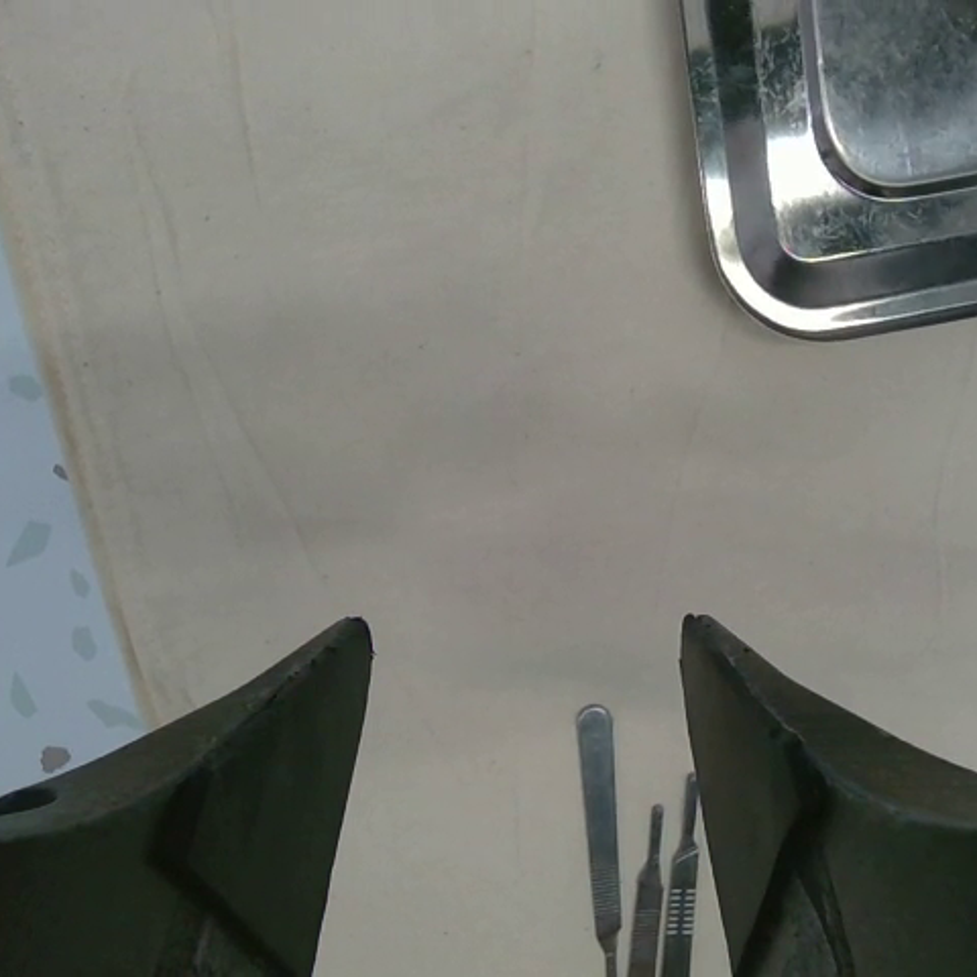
Relative to the hand, does the thin silver instrument @ 595,721 fall on the left or right? -> Right, judging by the image.
How much approach distance remains between the fingertips and the thin silver instrument @ 595,721 (cm)? -> 3.9 cm more.
